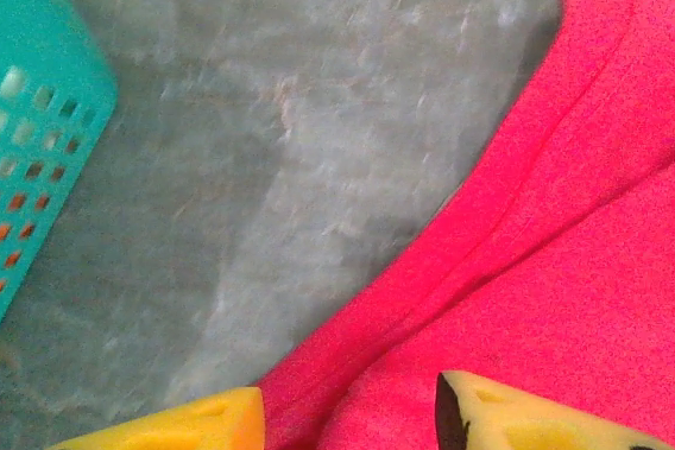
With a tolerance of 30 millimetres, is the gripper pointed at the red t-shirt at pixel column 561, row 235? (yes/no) no
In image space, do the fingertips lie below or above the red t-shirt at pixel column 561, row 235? below
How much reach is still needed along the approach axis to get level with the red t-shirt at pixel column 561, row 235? approx. 69 millimetres
